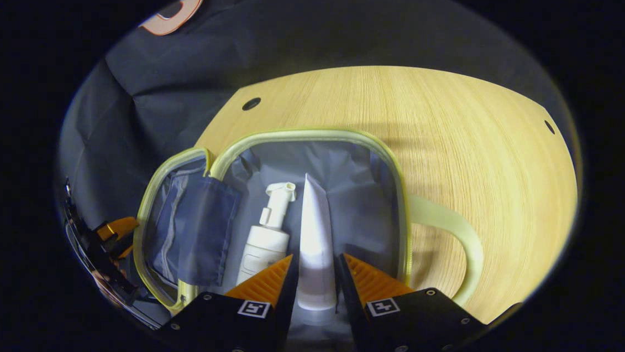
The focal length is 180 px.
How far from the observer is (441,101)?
0.746ft

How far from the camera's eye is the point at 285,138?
7.11 inches

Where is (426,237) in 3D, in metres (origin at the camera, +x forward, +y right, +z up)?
(0.153, 0.124, -0.074)

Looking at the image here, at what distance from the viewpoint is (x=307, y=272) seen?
130 millimetres

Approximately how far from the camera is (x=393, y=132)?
228mm

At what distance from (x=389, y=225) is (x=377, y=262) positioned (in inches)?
1.67

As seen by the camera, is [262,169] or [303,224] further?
[262,169]

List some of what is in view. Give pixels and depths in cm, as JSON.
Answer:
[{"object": "open suitcase", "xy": [312, 137], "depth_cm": 17.1}, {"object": "pump bottle", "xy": [266, 239], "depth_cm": 16.0}, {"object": "tube", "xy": [312, 237], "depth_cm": 14.9}]

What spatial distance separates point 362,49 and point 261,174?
35.7 centimetres

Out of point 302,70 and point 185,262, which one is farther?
point 302,70

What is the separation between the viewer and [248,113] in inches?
14.29

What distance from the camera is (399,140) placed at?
21.9cm

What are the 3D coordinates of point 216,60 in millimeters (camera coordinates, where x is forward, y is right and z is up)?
(315, -247, 342)

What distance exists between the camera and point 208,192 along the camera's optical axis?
0.568 feet

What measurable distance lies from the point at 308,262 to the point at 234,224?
0.117 metres

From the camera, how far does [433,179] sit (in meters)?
0.180

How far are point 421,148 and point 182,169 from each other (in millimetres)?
392

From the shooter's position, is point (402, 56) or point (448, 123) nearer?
point (448, 123)
